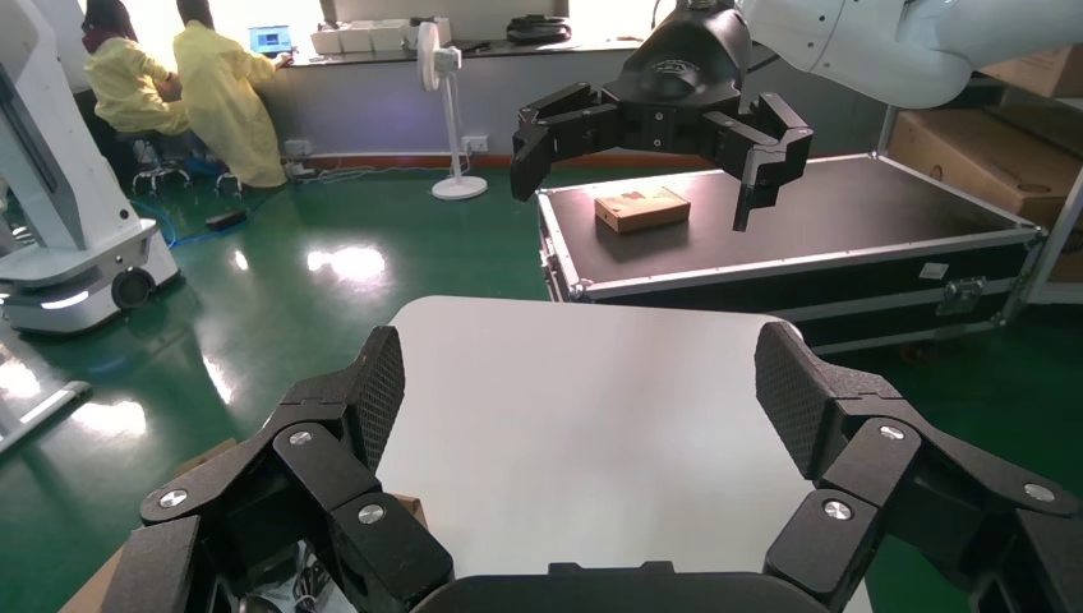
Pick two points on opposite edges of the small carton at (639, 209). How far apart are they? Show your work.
Actual span ≈ 27.7 cm
Edge pixels: (598, 217), (688, 201)
Span in pixels = √((688 − 598)² + (217 − 201)²) = 91 px
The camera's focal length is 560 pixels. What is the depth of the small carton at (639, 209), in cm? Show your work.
Depth = focal length × actual span / span in pixels = 560 × 27.7 / 91 = 170.5 cm
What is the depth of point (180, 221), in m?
3.05
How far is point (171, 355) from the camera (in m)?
2.08
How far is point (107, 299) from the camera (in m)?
2.24
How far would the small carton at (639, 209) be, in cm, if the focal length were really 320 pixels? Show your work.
Depth = focal length × actual span / span in pixels = 320 × 27.7 / 91 = 97.4 cm
